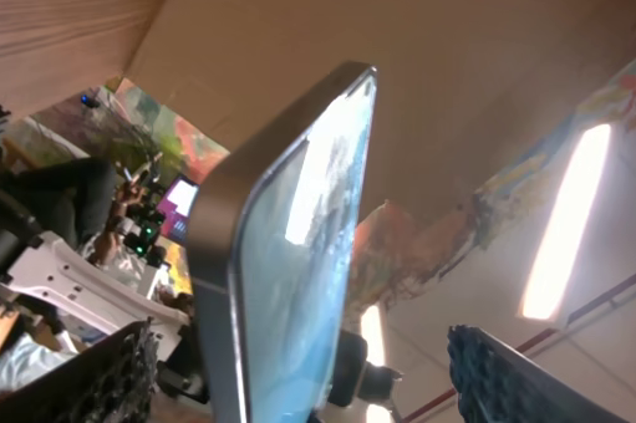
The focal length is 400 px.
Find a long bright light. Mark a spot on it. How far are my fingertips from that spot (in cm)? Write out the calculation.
Where the fingertips would meet: at (306, 342), depth ~ 9.5 cm
Long bright light: at (551, 269), depth ~ 210.6 cm
Forward = object depth - fingertip depth = 210.6 - 9.5 = 201.1 cm
Right of the fingertips ~ 126.9 cm
Down from the fingertips ~ 33.2 cm
Straight-line distance = sqrt(forward**2 + right**2 + down**2) = sqrt(201.1**2 + 126.9**2 + 33.2**2) = 240.1 cm
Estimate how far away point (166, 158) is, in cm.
241.2
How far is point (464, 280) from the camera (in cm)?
295.4
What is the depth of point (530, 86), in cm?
83.8
